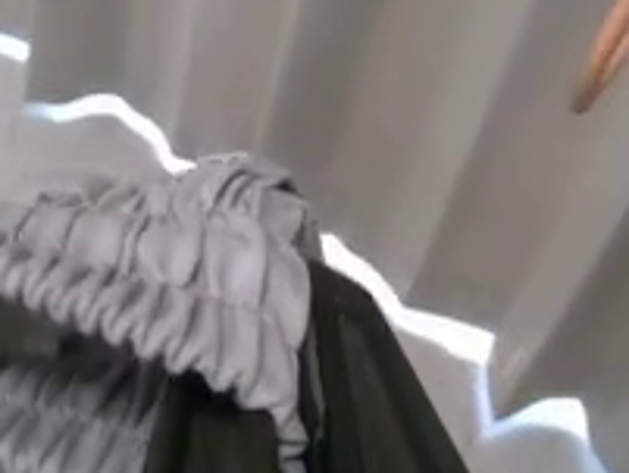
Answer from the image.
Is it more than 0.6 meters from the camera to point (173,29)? Yep
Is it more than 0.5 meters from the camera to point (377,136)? Yep
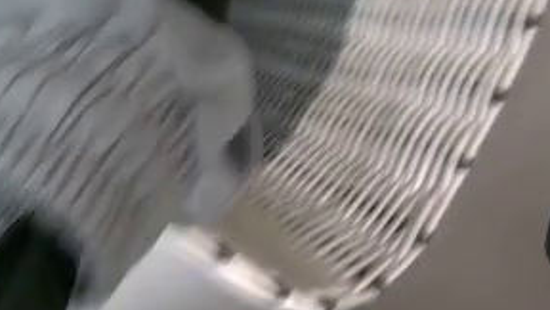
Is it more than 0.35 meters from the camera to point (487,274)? Yep
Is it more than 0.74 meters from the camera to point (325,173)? Nope
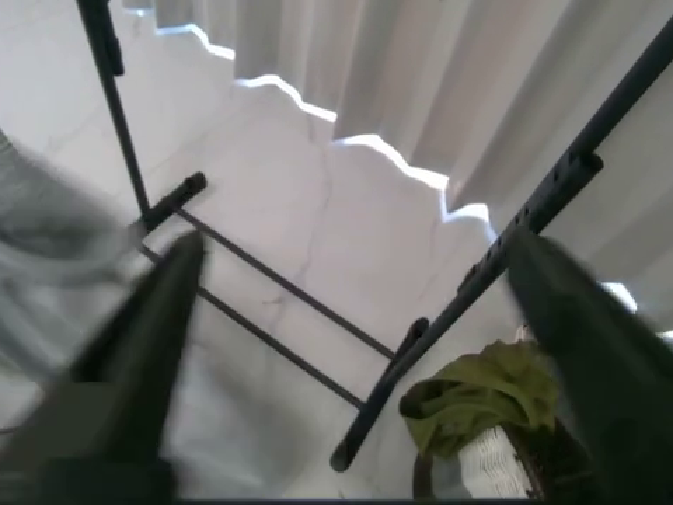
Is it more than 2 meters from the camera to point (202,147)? Nope
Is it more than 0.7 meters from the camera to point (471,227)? Yep
